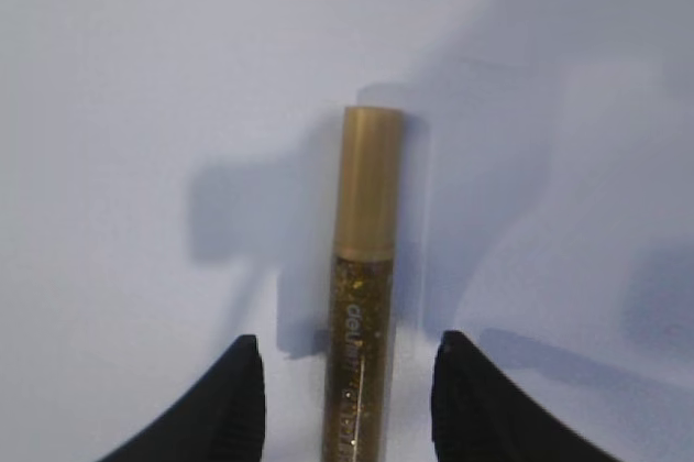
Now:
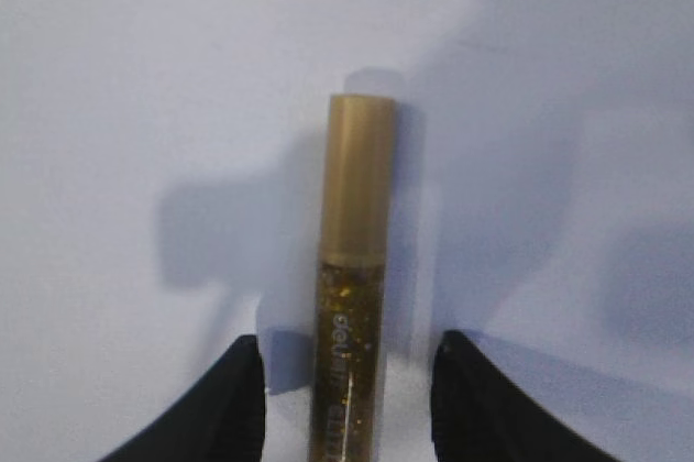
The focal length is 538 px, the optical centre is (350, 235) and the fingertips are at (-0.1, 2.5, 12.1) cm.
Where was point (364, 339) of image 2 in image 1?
[375, 328]
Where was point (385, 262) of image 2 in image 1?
[393, 257]
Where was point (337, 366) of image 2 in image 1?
[350, 352]
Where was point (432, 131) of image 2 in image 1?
[435, 139]
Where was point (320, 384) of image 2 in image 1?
[334, 368]
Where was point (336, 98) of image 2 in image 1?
[349, 109]
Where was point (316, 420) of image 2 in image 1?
[329, 404]
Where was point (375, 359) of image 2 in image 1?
[385, 346]
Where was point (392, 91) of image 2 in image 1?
[399, 102]
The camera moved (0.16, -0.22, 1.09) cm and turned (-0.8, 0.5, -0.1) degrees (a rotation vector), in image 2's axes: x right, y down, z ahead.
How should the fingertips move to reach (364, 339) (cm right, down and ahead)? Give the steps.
Match in image 1: (375, 328)
Lens distortion: small
Without the rotation = (375, 328) rotated by (0.8, -0.5, 0.1) degrees = (370, 320)
Shift in y = 320 - 339 = -19 px
Pixels from centre = 320 - 235 = 85 px
Depth = (focal length × move down - pixels from centre × move ahead) / shift = (538 × (-0.22) - 85 × 1.09) / (-19) = (-118.36 - 92.65) / (-19) = -211.01 / (-19) = 11.1 cm
Right of the camera = (x - centre x) × depth / focal length = (364 - 350) × 11.1 / 538 = 0.3 cm
Down from the camera = (y - centre y) × depth / focal length = (339 - 235) × 11.1 / 538 = 2.1 cm
Offset = (right, down, depth) - fingertips = (0.3, 2.1, 11.1) - (-0.1, 2.5, 12.1) = (0.4, -0.4, -1.0) cm
Between the fingers? yes
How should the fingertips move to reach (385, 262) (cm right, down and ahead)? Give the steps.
Match in image 1: (393, 257)
Lens distortion: small
Without the rotation = (393, 257) rotated by (0.8, -0.5, 0.1) degrees = (388, 250)
Shift in y = 250 - 262 = -12 px
Pixels from centre = 250 - 235 = 15 px
Depth = (focal length × move down - pixels from centre × move ahead) / shift = (538 × (-0.22) - 15 × 1.09) / (-12) = (-118.36 - 16.35) / (-12) = -134.71 / (-12) = 11.2 cm
Right of the camera = (x - centre x) × depth / focal length = (385 - 350) × 11.2 / 538 = 0.7 cm
Down from the camera = (y - centre y) × depth / focal length = (262 - 235) × 11.2 / 538 = 0.6 cm
Offset = (right, down, depth) - fingertips = (0.7, 0.6, 11.2) - (-0.1, 2.5, 12.1) = (0.8, -1.9, -0.9) cm
Between the fingers? no
